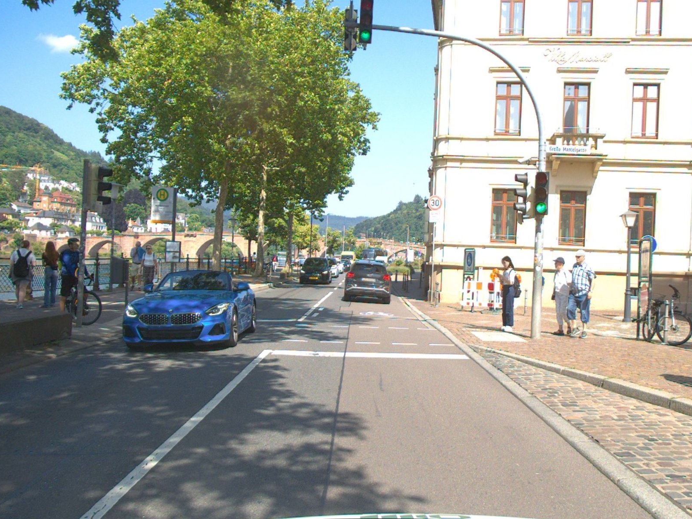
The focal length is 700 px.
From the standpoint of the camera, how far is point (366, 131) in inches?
1256

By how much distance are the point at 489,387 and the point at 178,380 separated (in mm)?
3917

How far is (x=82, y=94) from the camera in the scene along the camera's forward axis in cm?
3063

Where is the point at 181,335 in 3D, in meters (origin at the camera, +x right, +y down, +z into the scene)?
(-2.78, 1.23, 11.96)

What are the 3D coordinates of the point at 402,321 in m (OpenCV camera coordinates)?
(1.49, 1.55, 18.28)

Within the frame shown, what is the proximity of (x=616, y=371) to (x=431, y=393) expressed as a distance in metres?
2.72

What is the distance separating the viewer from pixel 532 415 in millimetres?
7041

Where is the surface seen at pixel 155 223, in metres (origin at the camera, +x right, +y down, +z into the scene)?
(-6.25, -1.13, 23.26)

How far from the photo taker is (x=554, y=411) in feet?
23.4

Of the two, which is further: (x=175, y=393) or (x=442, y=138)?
(x=442, y=138)

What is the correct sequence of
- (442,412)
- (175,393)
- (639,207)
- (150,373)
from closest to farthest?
(442,412) → (175,393) → (150,373) → (639,207)

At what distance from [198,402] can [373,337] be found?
695 cm

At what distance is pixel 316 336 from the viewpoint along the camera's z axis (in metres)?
13.9

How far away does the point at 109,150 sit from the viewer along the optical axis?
33844 mm

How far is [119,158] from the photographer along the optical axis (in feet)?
112

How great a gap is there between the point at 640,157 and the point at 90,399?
971 inches

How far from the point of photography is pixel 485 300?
78.4 feet

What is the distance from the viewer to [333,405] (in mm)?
7451

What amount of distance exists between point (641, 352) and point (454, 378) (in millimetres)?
4164

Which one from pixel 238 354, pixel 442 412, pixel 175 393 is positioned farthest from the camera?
pixel 238 354

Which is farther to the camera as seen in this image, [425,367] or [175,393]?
[425,367]

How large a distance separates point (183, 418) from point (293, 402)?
4.08ft

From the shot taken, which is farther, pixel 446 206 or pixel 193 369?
pixel 446 206
